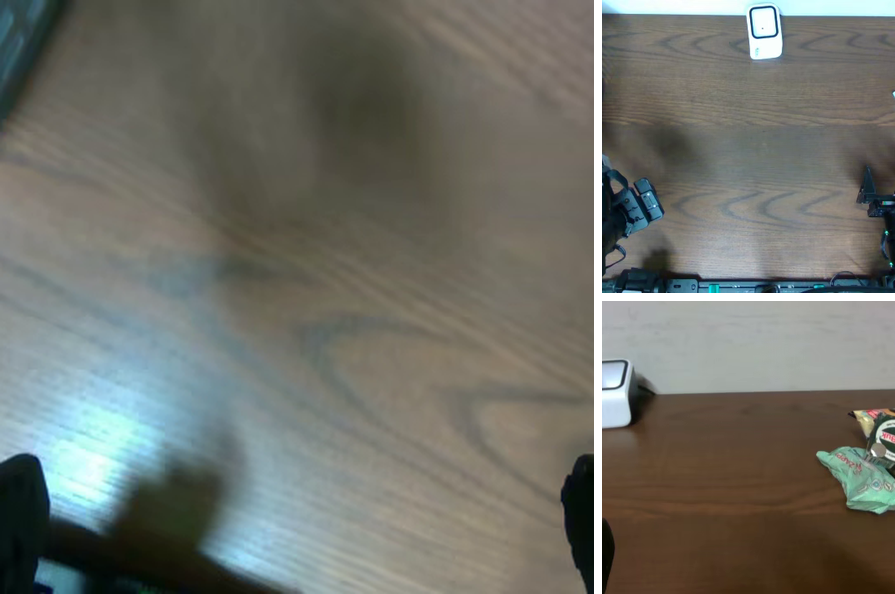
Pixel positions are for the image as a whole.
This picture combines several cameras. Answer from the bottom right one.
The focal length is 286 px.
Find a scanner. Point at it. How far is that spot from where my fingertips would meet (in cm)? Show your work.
Where the fingertips would meet: pixel (750, 539), depth ≈ 9.5 cm
Scanner: pixel (604, 394), depth ≈ 47.0 cm
Ahead = object depth - fingertip depth = 47.0 - 9.5 = 37.5 cm
Right of the fingertips ≈ -24.2 cm
Down from the fingertips ≈ -10.2 cm
Total distance = √(ahead² + right² + down²) = √(37.5² + (-24.2)² + (-10.2)²) = 45.8 cm
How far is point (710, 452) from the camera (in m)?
0.430
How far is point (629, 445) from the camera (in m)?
0.450
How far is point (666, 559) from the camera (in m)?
0.276
